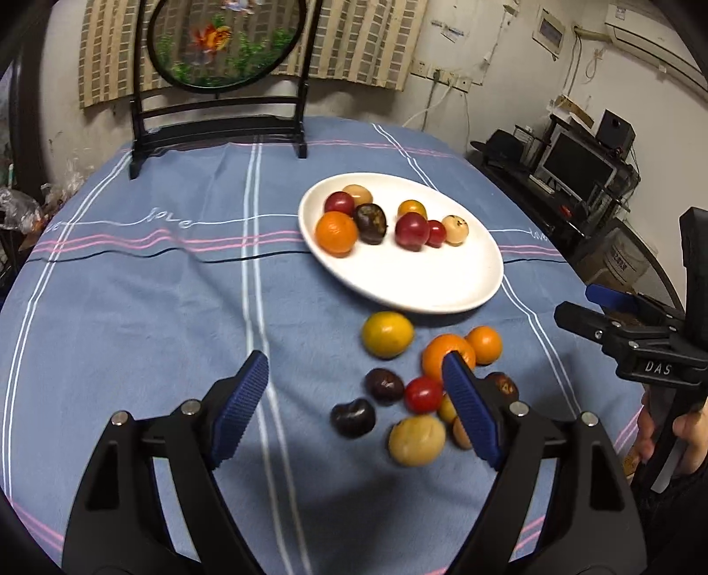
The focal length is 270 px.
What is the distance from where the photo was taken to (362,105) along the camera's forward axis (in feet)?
3.408

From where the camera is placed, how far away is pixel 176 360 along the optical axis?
0.588 feet

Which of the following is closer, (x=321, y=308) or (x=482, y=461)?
(x=482, y=461)

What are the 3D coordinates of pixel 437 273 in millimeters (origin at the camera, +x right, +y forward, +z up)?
(98, 308, 9)

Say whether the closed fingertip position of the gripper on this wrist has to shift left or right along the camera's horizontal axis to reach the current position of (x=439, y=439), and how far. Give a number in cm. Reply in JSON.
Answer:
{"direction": "right", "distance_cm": 5.8}

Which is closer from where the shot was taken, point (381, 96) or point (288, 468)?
point (288, 468)

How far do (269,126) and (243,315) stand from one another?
0.427m

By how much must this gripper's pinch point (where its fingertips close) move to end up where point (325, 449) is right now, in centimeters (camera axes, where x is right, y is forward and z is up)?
(-1.9, 3.2, -8.2)

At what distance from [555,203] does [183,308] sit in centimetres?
125.4

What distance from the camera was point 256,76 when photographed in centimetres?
38.0

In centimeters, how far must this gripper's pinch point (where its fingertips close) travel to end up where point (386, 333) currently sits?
8.1

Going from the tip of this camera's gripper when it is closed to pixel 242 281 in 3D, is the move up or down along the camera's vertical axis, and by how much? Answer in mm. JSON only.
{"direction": "up", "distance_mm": 34}

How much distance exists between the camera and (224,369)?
7.24 inches

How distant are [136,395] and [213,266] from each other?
0.153 meters

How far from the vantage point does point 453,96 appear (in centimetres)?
106.2

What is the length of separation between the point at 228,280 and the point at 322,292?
0.095 m

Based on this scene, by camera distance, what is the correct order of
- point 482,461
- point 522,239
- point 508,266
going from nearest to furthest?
point 482,461 → point 508,266 → point 522,239

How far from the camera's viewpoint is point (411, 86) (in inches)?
39.36

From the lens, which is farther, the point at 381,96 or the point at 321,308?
the point at 381,96

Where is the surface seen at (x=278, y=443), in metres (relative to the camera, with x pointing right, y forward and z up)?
(-0.052, 0.158, -0.113)

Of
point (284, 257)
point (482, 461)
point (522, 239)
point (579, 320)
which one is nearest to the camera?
point (579, 320)

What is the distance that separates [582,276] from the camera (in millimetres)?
916

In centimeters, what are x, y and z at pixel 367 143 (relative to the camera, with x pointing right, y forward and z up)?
(3.1, 54.6, 30.1)

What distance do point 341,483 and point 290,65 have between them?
121.4 centimetres

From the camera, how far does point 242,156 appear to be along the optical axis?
43.4 centimetres

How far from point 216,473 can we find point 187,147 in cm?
56.8

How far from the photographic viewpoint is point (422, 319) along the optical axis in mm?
259
